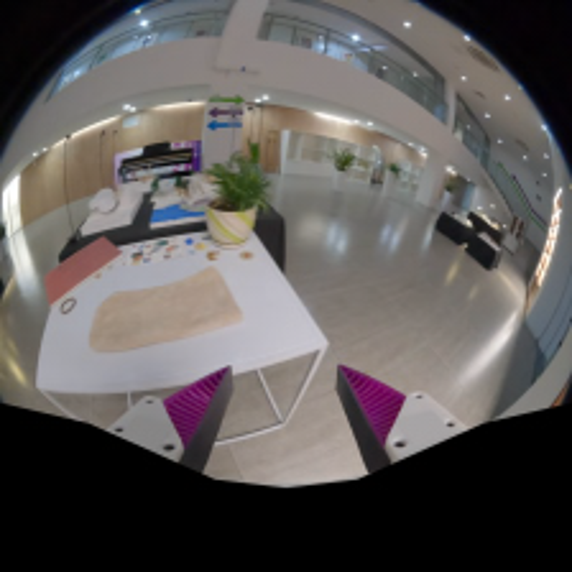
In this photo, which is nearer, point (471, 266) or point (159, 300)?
point (159, 300)

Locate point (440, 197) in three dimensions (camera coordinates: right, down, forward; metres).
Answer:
(5.362, -3.037, 5.936)

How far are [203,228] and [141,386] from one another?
30.28 inches

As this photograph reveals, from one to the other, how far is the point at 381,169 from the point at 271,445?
327.80 inches

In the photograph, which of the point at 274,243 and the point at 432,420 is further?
the point at 274,243

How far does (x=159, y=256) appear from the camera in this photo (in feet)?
2.223

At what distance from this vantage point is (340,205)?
4181 mm

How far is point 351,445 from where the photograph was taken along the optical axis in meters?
0.954

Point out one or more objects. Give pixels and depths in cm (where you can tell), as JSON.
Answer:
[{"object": "beige towel", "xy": [167, 315], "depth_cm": 46.8}, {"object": "potted green plant", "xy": [236, 195], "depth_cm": 65.1}, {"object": "keyboard", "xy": [159, 162], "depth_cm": 289.5}, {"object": "reddish cloth", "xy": [80, 264]}, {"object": "white table", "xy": [256, 346], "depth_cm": 47.3}]

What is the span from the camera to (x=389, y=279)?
232.2 cm

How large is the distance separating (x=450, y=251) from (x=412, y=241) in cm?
112.7

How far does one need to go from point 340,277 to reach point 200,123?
4.951 m

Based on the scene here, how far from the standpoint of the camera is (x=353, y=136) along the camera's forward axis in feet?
18.456

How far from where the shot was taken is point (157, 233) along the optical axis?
2.834 feet

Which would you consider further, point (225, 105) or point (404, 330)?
point (225, 105)

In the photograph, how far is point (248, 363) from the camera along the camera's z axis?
43.8 cm

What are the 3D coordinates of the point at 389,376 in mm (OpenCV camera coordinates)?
(722, 641, 1354)

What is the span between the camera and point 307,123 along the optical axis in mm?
5012
